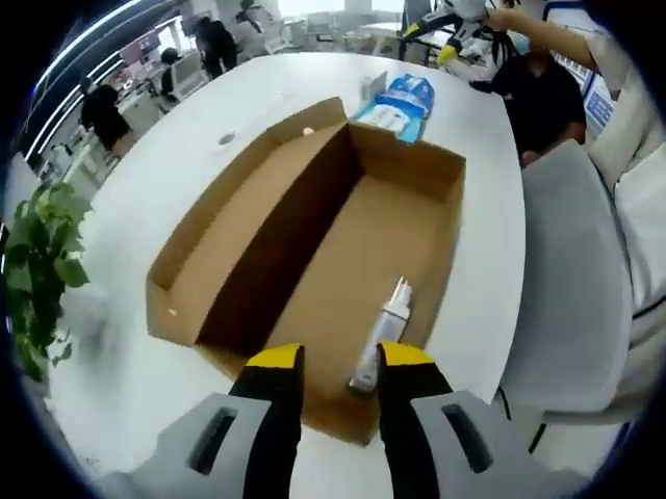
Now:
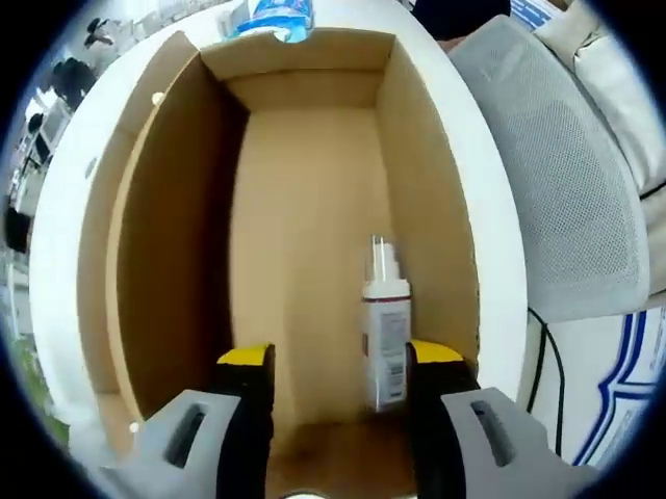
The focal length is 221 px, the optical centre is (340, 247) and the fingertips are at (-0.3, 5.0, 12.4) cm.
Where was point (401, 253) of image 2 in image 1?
[416, 297]
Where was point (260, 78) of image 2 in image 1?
[378, 156]
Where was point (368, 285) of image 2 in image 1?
[387, 302]
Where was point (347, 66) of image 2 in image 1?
[432, 170]
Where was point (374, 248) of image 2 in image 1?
[400, 285]
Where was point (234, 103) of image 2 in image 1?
[356, 163]
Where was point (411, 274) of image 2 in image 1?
[414, 309]
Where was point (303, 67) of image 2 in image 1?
[406, 161]
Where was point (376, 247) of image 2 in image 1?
[400, 285]
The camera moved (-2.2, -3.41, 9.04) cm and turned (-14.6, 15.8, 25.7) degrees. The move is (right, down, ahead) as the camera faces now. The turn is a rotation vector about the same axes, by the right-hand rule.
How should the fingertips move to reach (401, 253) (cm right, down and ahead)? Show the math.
Match in image 1: (416, 297)
Lens distortion: too large to triangulate
Depth by eye: about 15.1 cm
Right of the camera = (x - centre x) * depth / focal length = (401 - 340) * 15.1 / 221 = 4.2 cm
Down from the camera = (y - centre y) * depth / focal length = (253 - 247) * 15.1 / 221 = 0.4 cm
Offset = (right, down, depth) - fingertips = (4.2, 0.4, 15.1) - (-0.3, 5.0, 12.4) = (4.5, -4.6, 2.7) cm
Between the fingers? no
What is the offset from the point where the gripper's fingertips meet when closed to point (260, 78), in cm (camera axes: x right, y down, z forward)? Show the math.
Match in image 1: (378, 156)
Lens distortion: too large to triangulate
Depth by eye: about 13.4 cm
Right of the camera: about -6.7 cm
Down from the camera: about -14.1 cm
Offset = (right, down, depth) - fingertips = (-6.7, -14.1, 13.4) - (-0.3, 5.0, 12.4) = (-6.4, -19.1, 1.0) cm
Between the fingers? no
